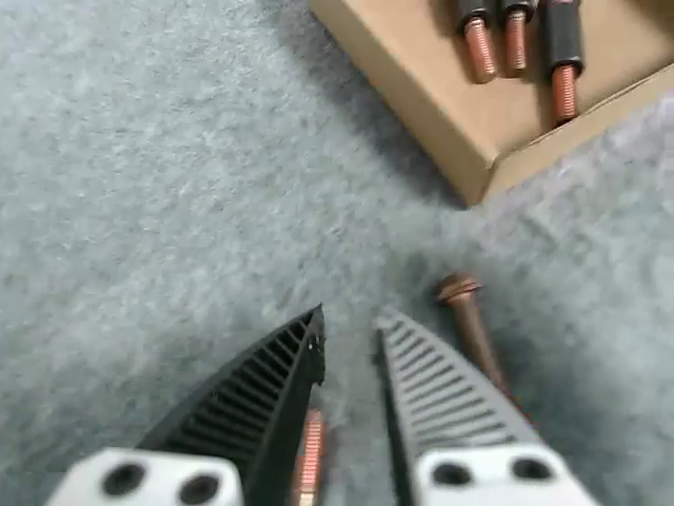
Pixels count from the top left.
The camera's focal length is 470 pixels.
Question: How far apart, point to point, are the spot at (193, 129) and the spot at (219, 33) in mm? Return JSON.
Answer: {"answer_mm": 64}

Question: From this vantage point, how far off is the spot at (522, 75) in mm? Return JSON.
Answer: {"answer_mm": 234}

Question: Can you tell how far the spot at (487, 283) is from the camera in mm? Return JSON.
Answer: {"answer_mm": 201}

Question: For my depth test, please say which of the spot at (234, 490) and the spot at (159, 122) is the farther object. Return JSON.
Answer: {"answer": "spot at (159, 122)"}

